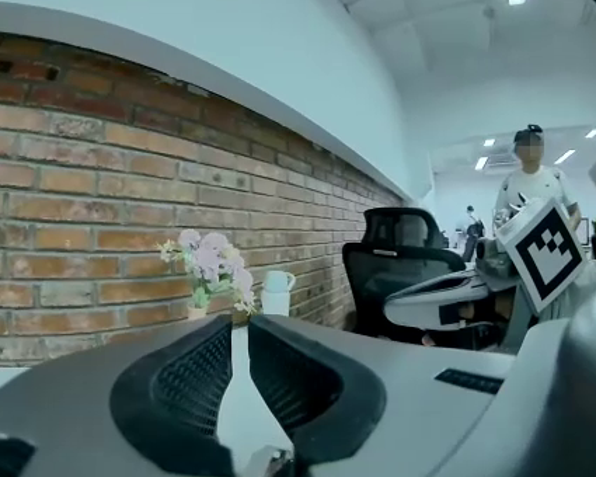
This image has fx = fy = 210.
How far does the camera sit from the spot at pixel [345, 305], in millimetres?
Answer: The camera is separated from the spot at pixel [345, 305] by 1244 mm.
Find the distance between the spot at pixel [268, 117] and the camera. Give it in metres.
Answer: The spot at pixel [268, 117] lies at roughly 0.612 m from the camera.
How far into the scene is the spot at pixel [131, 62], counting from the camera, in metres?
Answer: The spot at pixel [131, 62] sits 0.289 m from the camera.
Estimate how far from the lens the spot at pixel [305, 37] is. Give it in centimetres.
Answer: The spot at pixel [305, 37] lies at roughly 63.8 cm from the camera.
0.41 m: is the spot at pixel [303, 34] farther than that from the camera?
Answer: yes
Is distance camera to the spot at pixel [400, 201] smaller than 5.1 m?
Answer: yes
